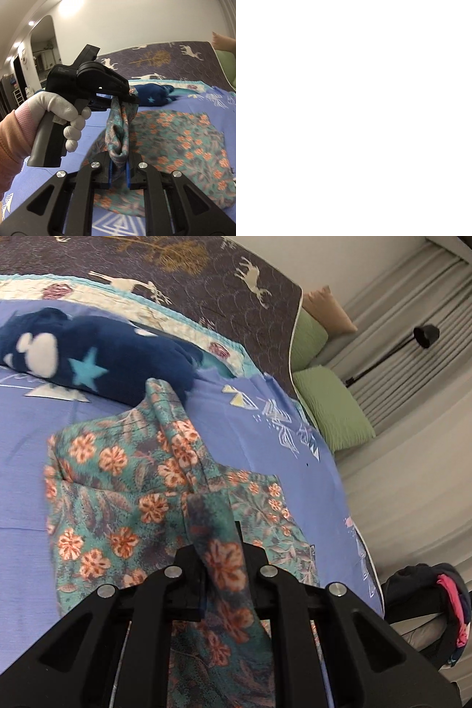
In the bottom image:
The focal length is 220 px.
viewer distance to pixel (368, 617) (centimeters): 5.2
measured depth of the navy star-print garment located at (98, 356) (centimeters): 19.4
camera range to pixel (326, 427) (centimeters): 102.1
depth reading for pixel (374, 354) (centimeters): 105.7
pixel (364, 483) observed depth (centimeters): 114.2
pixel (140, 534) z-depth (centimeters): 12.6
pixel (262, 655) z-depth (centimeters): 6.4
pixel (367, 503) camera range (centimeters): 111.8
